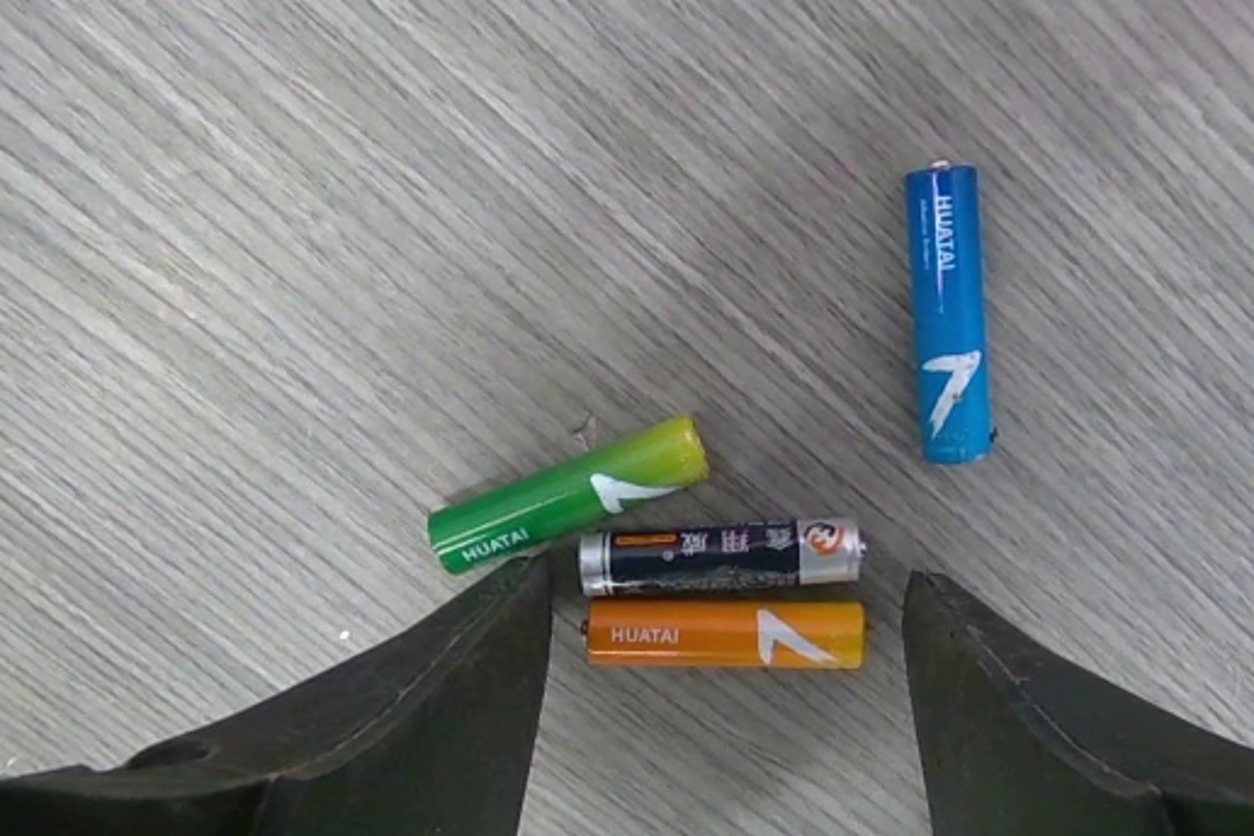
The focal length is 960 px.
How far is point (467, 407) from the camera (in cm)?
14.5
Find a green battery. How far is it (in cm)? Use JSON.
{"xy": [654, 462], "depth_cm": 13.9}
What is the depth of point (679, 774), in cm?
15.9
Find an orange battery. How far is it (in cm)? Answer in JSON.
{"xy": [633, 633], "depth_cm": 14.5}
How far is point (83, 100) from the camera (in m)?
0.135
